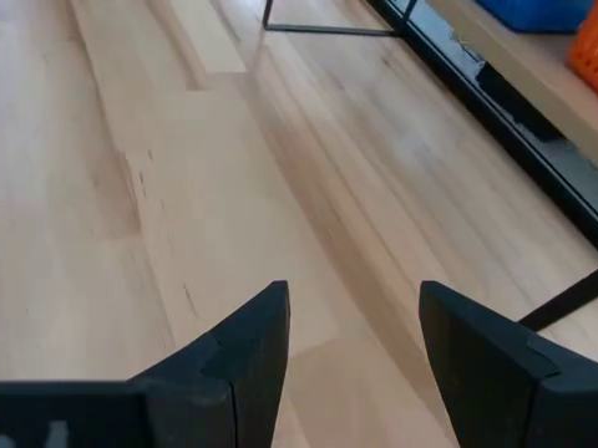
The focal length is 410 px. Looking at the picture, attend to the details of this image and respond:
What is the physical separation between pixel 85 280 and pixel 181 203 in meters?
0.077

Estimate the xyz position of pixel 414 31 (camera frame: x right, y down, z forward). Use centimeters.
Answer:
(15.6, -25.9, 53.7)

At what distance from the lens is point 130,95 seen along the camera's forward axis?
0.332m

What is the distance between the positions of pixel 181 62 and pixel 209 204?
0.550ft

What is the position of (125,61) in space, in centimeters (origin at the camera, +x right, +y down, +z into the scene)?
(-14.8, -13.9, 35.5)

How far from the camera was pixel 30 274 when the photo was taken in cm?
22.5

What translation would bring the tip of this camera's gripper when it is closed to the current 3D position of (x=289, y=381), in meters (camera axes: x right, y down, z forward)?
(-0.022, 0.069, 0.120)

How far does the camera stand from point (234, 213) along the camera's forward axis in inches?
11.32

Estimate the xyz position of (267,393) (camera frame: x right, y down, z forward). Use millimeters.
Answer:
(-6, 33, 79)

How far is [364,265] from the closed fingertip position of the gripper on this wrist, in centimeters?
18.6

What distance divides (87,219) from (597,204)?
0.451m

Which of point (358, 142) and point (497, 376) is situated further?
point (358, 142)

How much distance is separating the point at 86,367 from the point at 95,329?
0.066ft

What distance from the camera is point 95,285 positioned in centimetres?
23.0

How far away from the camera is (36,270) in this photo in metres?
0.226

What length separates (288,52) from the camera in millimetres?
442

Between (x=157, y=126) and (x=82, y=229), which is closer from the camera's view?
(x=82, y=229)

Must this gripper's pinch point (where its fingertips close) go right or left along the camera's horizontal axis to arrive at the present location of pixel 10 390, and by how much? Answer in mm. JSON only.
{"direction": "left", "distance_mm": 42}

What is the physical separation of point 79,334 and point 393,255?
208 millimetres

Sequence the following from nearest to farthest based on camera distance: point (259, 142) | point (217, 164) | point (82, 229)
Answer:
point (82, 229) → point (217, 164) → point (259, 142)

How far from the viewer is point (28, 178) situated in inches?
10.24

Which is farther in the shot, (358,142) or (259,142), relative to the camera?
(358,142)

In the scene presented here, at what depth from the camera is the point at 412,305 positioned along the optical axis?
11.13 inches

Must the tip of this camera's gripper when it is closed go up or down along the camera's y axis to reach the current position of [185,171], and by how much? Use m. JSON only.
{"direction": "up", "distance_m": 0.058}

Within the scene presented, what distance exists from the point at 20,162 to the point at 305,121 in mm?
220

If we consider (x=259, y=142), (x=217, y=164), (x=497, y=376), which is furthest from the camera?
(x=259, y=142)

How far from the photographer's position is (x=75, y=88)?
0.319 m
